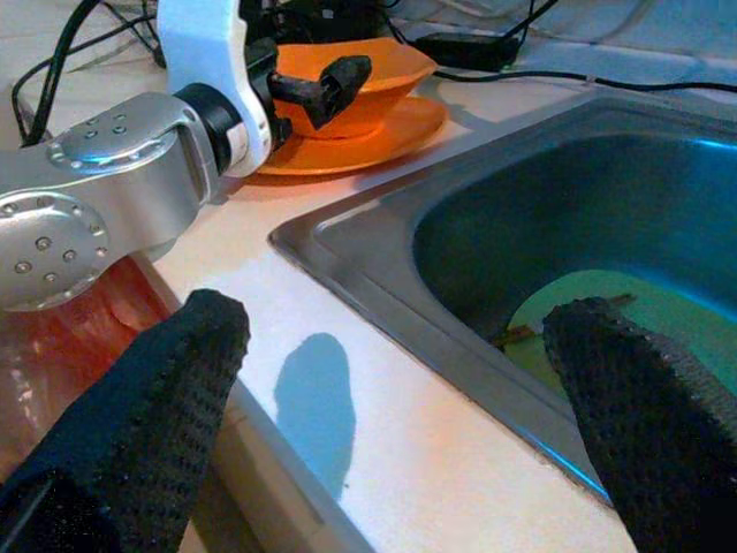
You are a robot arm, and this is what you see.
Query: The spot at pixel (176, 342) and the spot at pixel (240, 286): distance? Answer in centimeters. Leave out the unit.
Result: 18.9
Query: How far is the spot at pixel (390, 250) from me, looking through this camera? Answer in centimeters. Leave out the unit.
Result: 28.2
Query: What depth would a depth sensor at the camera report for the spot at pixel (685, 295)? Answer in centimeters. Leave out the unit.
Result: 44.1
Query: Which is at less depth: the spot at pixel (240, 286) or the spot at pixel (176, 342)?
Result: spot at pixel (176, 342)
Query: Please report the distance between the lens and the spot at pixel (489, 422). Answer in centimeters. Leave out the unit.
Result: 17.9
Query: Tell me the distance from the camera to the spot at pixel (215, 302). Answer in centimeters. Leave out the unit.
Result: 9.3
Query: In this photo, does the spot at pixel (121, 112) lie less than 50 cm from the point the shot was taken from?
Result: Yes.
